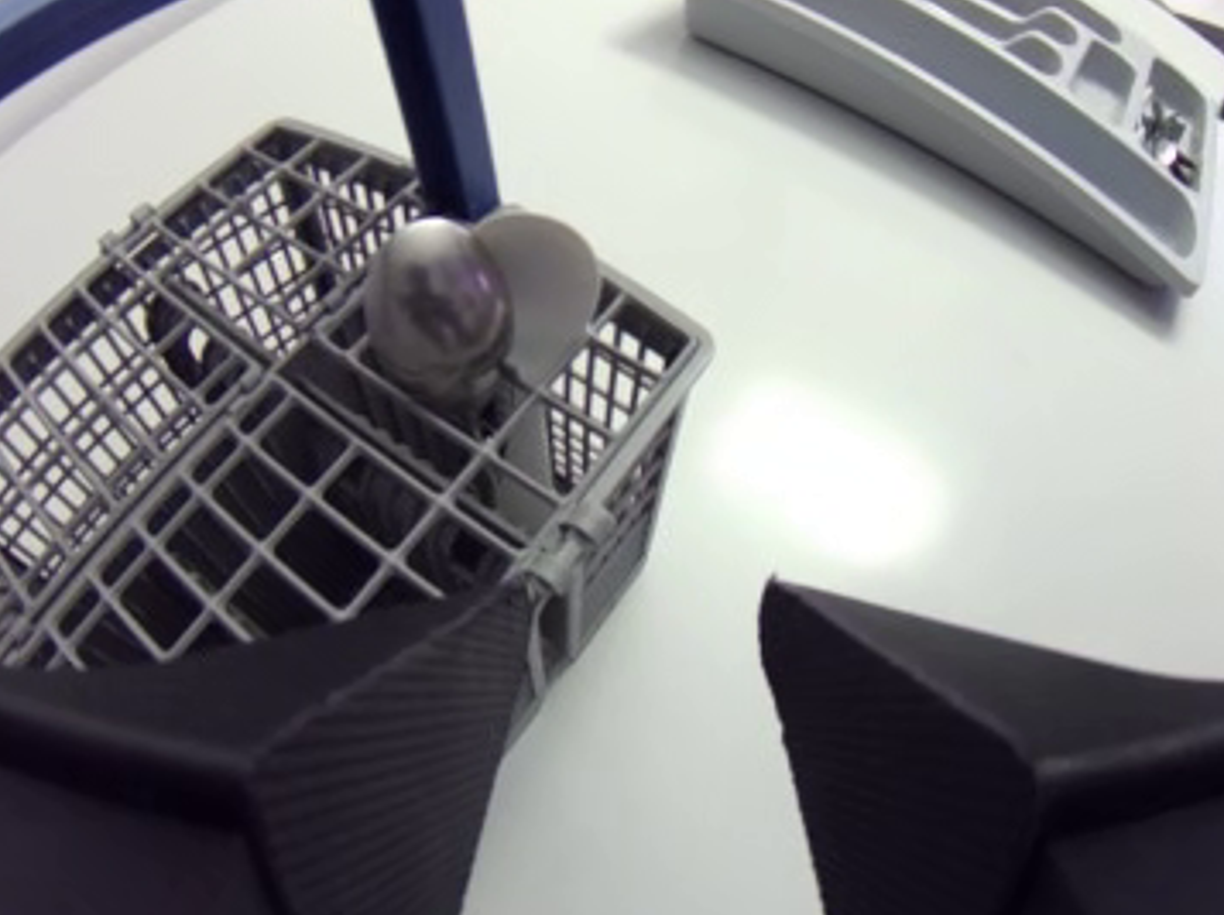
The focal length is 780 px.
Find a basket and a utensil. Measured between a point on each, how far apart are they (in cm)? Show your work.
Basket: at (176, 491), depth ≈ 13.6 cm
Utensil: at (437, 286), depth ≈ 13.3 cm
Gap across the image ≈ 7.0 cm
Depth gap = 13.6 - 13.3 = 0.3 cm
Total distance = sqrt(gap across the image^2 + depth gap^2) = sqrt(7.0^2 + 0.3^2) = 7.0 cm
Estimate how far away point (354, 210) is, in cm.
18.3
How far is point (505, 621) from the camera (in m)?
0.096
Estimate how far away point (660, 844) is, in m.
0.209
